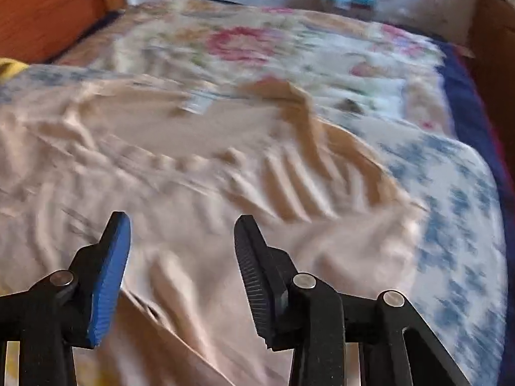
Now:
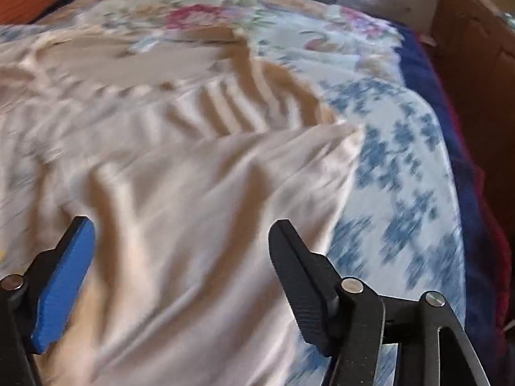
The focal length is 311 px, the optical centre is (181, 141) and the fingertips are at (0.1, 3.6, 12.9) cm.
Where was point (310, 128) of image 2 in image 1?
[377, 210]
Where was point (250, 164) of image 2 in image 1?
[319, 257]
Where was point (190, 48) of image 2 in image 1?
[247, 107]
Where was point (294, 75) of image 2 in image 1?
[357, 143]
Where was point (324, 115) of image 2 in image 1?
[387, 188]
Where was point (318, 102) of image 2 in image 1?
[382, 174]
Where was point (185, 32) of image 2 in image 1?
[239, 82]
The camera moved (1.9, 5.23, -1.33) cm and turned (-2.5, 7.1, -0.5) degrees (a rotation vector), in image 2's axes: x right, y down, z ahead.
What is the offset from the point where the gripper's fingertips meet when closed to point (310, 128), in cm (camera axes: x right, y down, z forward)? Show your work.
Same point in image 1: (377, 210)
Lens distortion: too large to triangulate
Estimated depth ≈ 21.4 cm
Right of the camera ≈ 9.5 cm
Down from the camera ≈ -1.0 cm
Offset = (right, down, depth) - fingertips = (9.5, -1.0, 21.4) - (0.1, 3.6, 12.9) = (9.4, -4.6, 8.5) cm
Would the fingertips close on that exact spot? no
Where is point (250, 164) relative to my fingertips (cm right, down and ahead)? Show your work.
Same point in image 1: (319, 257)
Lens distortion: too large to triangulate
Estimated depth ≈ 20.4 cm
Right of the camera = (x - centre x) · depth / focal length = (250 - 181) · 20.4 / 311 = 4.5 cm
Down from the camera = (y - centre y) · depth / focal length = (164 - 141) · 20.4 / 311 = 1.5 cm
Offset = (right, down, depth) - fingertips = (4.5, 1.5, 20.4) - (0.1, 3.6, 12.9) = (4.4, -2.1, 7.5) cm
Would the fingertips close on that exact spot? no
